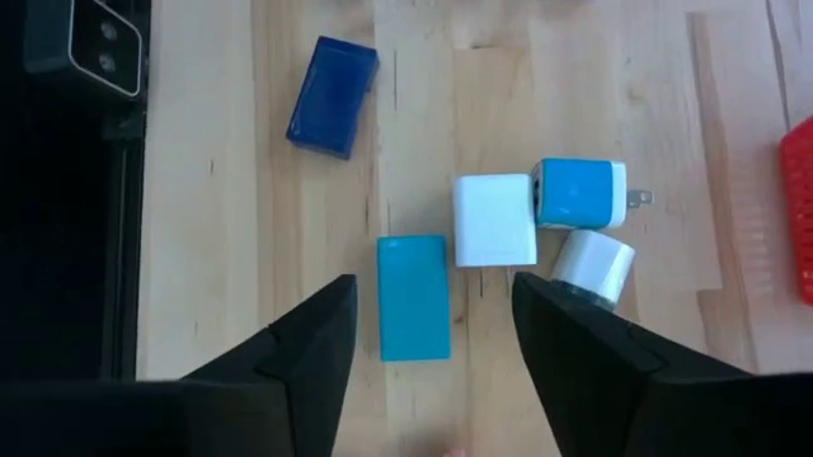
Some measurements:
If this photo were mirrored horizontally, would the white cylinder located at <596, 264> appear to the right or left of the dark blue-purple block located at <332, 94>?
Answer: Left.
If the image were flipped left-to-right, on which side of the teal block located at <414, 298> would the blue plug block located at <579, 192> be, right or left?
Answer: Left.
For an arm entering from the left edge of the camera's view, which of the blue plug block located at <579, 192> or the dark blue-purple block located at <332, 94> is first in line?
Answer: The dark blue-purple block.
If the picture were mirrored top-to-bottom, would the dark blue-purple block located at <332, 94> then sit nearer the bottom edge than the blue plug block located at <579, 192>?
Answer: Yes.
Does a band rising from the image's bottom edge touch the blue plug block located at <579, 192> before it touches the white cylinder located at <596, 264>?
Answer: No.
